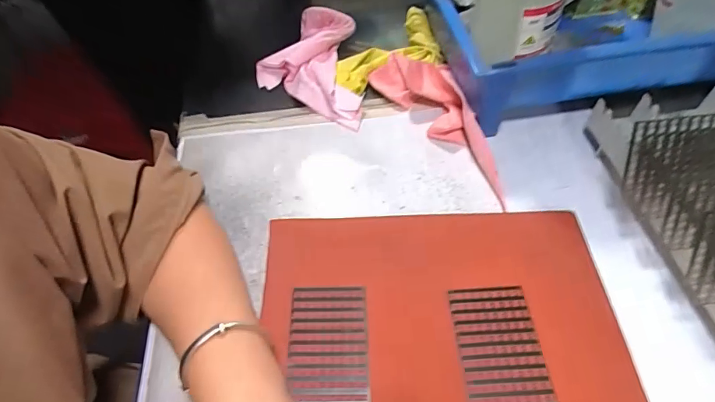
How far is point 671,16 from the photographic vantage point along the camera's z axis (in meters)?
0.42

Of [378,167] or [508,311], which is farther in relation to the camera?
[378,167]

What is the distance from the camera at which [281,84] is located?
1.659 ft

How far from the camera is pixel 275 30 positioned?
1.17 metres

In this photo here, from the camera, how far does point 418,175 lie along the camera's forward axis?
0.41m

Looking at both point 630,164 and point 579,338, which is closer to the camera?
point 579,338

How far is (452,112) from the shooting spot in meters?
0.44

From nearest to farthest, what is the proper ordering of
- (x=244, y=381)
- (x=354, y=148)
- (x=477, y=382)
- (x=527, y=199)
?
(x=244, y=381) → (x=477, y=382) → (x=527, y=199) → (x=354, y=148)

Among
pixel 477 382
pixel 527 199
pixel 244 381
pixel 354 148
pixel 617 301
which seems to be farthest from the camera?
pixel 354 148

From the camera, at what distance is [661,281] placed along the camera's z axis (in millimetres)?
346

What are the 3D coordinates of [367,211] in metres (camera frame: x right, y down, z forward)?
(0.008, 0.009, 0.391)

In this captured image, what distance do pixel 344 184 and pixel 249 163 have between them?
98mm

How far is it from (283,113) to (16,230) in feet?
1.03

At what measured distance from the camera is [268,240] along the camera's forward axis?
37.5cm

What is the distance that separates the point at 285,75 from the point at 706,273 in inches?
16.79

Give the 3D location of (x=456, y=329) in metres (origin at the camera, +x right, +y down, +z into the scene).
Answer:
(0.071, 0.092, 0.319)

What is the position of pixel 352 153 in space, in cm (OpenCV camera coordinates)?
(-0.6, -4.8, 44.1)

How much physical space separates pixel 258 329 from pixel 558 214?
0.876 ft

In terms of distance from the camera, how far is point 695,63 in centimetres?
41.5

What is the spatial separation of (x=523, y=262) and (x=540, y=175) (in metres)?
0.10

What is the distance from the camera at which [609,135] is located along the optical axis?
0.40m

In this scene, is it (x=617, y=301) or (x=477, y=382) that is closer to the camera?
(x=477, y=382)

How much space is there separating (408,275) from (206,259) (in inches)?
6.02
